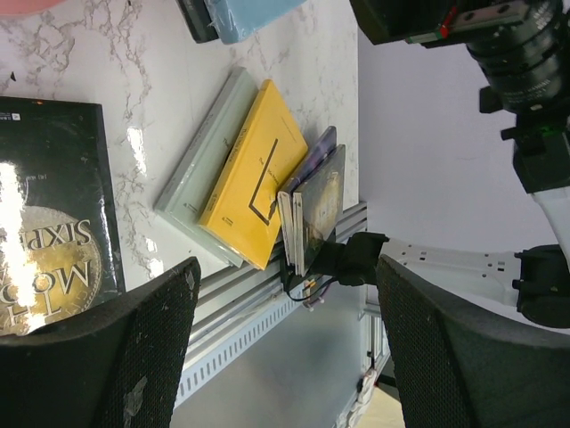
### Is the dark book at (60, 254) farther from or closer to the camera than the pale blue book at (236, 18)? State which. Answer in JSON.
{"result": "farther"}

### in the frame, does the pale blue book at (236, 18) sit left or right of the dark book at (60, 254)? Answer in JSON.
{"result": "right"}

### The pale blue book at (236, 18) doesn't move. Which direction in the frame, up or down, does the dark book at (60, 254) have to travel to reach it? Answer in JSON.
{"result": "up"}

